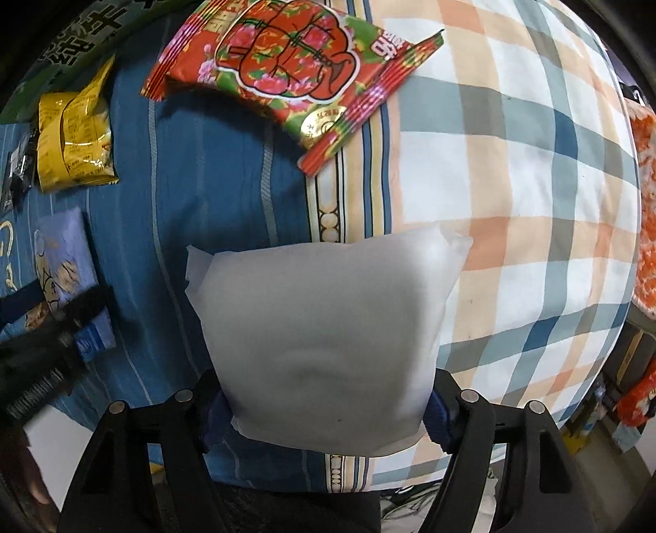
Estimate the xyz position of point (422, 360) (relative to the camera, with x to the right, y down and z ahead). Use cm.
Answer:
(3.2, 2.7, 7.7)

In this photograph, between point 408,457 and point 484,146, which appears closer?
point 484,146

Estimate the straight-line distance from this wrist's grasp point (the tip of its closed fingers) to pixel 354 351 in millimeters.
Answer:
52

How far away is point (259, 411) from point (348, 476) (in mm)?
149

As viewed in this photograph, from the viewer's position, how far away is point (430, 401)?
3.20 inches

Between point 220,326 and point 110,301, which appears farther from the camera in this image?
point 110,301

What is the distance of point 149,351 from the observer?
4.96 inches

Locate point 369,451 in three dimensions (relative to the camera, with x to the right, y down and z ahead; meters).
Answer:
(0.019, 0.074, 0.089)

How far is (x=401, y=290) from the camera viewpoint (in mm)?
75

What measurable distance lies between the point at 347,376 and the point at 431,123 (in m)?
0.105

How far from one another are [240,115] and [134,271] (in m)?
0.097

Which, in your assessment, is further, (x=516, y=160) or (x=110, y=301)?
(x=110, y=301)

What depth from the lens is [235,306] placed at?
3.19 inches

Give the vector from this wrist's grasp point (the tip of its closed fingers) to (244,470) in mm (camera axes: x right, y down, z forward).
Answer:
(-72, 131, 37)

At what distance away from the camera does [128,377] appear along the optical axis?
0.449 ft

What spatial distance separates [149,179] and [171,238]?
32 mm

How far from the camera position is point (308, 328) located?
0.079 m

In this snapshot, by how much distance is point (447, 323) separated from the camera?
4.60 inches

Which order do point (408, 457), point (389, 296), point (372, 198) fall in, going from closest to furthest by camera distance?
point (389, 296)
point (372, 198)
point (408, 457)

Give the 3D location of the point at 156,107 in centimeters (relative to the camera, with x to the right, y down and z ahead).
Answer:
(-8.2, -8.2, 8.1)

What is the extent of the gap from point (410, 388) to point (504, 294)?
0.078 m

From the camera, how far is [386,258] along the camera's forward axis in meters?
0.076

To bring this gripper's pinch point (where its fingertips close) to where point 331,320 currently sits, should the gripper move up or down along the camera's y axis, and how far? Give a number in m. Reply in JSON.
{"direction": "up", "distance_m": 0.023}

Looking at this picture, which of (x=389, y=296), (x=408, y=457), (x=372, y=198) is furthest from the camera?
(x=408, y=457)

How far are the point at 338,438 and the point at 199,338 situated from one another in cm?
8.6

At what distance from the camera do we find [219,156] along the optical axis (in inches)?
3.59

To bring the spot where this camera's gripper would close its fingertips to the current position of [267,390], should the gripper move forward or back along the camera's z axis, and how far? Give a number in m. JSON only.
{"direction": "back", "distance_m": 0.043}
